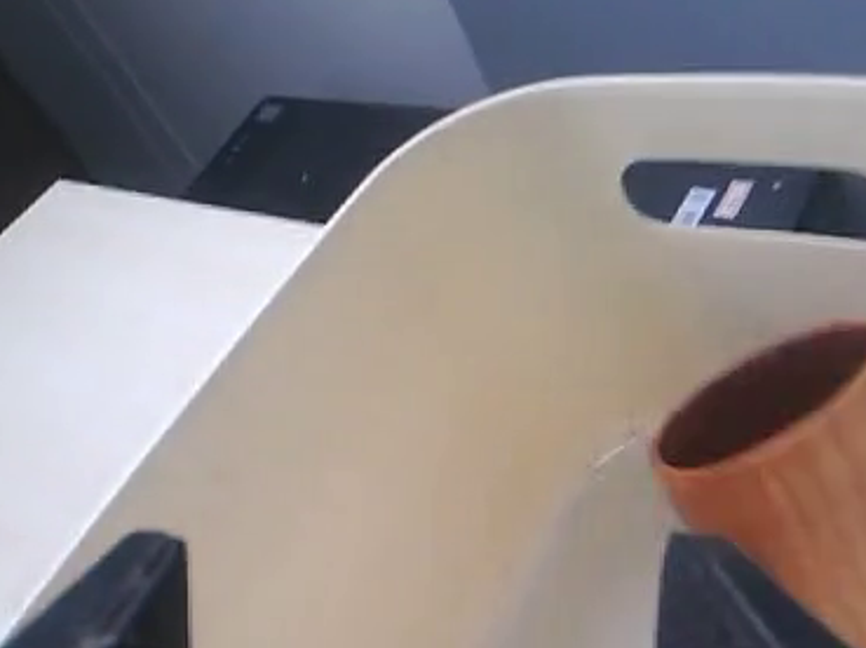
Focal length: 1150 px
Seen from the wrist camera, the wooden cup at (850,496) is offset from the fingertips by ten centimetres to the right.
